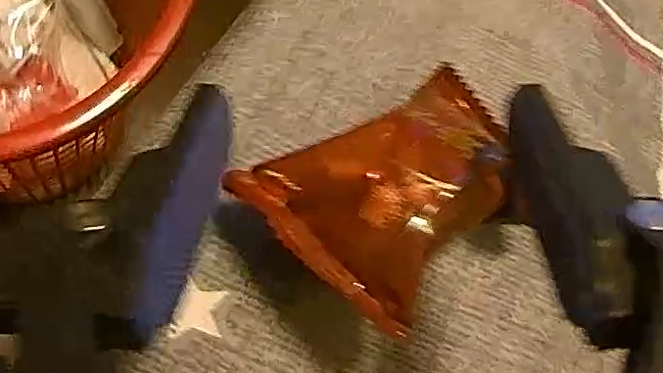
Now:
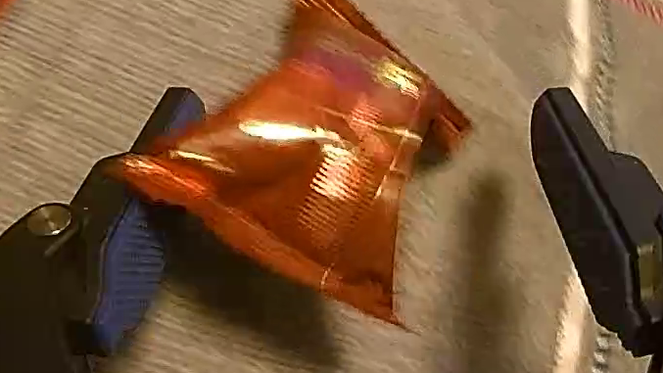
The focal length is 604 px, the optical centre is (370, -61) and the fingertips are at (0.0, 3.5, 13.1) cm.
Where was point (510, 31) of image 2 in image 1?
[619, 126]
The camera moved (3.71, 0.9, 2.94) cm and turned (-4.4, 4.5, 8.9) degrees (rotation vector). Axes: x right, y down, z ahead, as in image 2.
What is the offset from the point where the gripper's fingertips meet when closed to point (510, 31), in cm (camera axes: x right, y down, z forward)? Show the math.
In image 1: (619, 126)
Lens distortion: too large to triangulate
Estimated depth ≈ 17.0 cm
Right of the camera = (x - centre x) × depth / focal length = (510 - 370) × 17.0 / 604 = 3.9 cm
Down from the camera = (y - centre y) × depth / focal length = (31 - (-61)) × 17.0 / 604 = 2.6 cm
From the fingertips = (right, down, depth) - fingertips = (3.9, 2.6, 17.0) - (0.0, 3.5, 13.1) = (3.9, -0.9, 3.9) cm
Would the fingertips close on that exact spot? no
